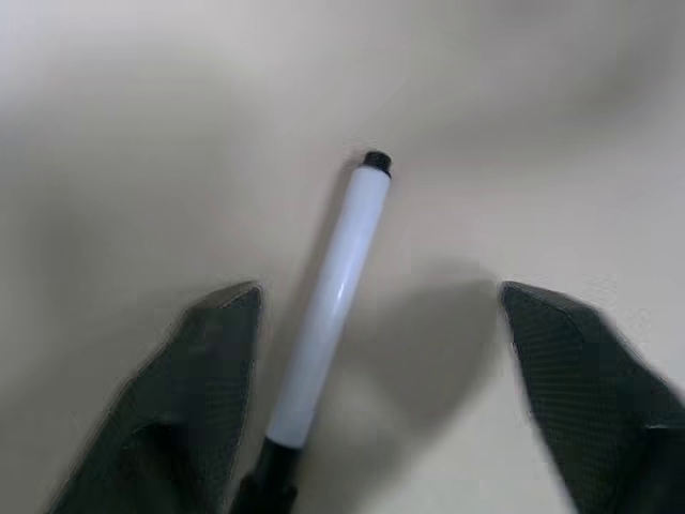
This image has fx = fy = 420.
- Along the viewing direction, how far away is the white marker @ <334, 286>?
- The z-distance from the camera to the white marker @ <334, 286> is 0.096 m.
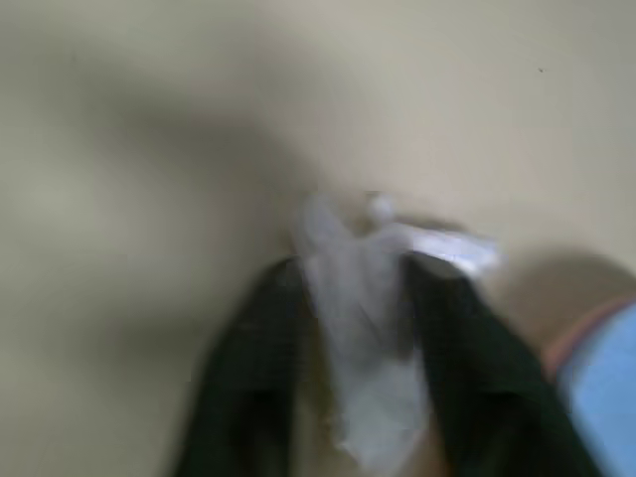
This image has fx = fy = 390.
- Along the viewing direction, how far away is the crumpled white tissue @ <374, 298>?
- The z-distance from the camera to the crumpled white tissue @ <374, 298> is 0.094 m.
